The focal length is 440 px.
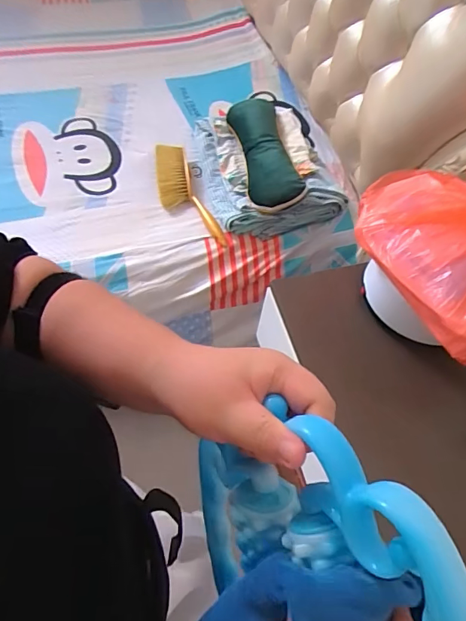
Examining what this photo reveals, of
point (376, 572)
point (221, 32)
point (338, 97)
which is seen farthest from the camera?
point (221, 32)

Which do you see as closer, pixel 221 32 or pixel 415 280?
pixel 415 280

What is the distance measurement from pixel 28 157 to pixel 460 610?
53.06 inches

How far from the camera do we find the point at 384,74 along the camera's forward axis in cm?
94.2

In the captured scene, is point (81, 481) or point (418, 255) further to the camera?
point (418, 255)

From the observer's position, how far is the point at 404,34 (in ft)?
2.97

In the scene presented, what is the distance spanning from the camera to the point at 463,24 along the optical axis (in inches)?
28.43

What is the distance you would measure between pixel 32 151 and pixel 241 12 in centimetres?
107.6

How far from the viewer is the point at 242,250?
1.08 m

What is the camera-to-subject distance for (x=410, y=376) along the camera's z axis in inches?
28.92

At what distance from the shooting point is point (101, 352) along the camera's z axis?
291mm

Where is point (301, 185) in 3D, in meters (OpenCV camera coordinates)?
(0.169, -0.306, 1.057)

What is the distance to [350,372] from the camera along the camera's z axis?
2.504 feet

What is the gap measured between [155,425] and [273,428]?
792mm

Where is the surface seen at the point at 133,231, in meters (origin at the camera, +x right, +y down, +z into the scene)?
(-0.254, -0.203, 1.106)

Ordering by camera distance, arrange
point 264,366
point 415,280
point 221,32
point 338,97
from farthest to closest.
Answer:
point 221,32
point 338,97
point 415,280
point 264,366

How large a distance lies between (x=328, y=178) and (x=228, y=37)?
83.2 cm

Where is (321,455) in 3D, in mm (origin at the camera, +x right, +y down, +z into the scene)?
(44, 73, 221)

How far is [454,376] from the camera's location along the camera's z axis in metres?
0.71

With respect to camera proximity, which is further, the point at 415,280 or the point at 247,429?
the point at 415,280

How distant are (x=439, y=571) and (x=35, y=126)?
144.7 centimetres

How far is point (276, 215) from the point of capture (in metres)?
1.07

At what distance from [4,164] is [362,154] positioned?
97.5 centimetres
